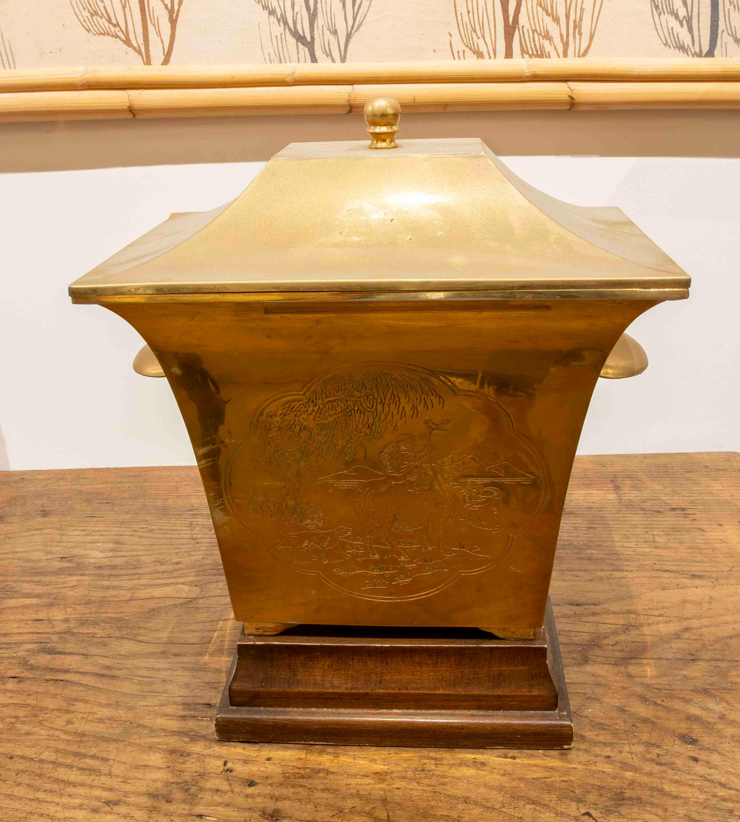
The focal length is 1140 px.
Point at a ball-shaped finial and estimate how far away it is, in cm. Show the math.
Location: (382, 122)
Opposite edges: (381, 97), (383, 148)
Size in the image = sqrt((383 - 381)^2 + (148 - 97)^2) = 51 px
Physical size: about 3.3 cm
Depth = focal length * physical size / size in the image = 1140 * 3.3 / 51 = 73.8 cm
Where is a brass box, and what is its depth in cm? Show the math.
Location: (386, 376)
Opposite edges: (356, 623), (415, 145)
Size in the image = sqrt((415 - 356)^2 + (623 - 145)^2) = 482 px
Physical size: about 30.5 cm
Depth = focal length * physical size / size in the image = 1140 * 30.5 / 482 = 72.1 cm
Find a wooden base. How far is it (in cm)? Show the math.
Location: (398, 688)
Opposite edges: (225, 686), (566, 690)
Size in the image = sqrt((566 - 225)^2 + (690 - 686)^2) = 341 px
Physical size: about 24.5 cm
Depth = focal length * physical size / size in the image = 1140 * 24.5 / 341 = 81.9 cm
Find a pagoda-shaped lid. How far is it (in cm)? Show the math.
Location: (390, 233)
Opposite edges: (70, 287), (647, 237)
Size in the image = sqrt((647 - 70)^2 + (287 - 237)^2) = 579 px
Physical size: about 35.6 cm
Depth = focal length * physical size / size in the image = 1140 * 35.6 / 579 = 70.1 cm
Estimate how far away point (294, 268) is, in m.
0.672
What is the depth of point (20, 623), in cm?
92.7
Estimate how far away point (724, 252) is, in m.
1.143
